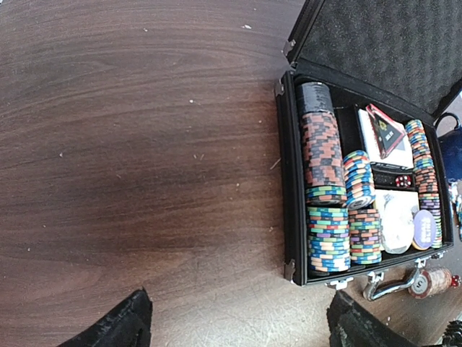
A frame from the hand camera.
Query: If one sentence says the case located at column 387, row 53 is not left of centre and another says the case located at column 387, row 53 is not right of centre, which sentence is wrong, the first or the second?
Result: The second
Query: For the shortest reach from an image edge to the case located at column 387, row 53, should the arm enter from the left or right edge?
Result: Right
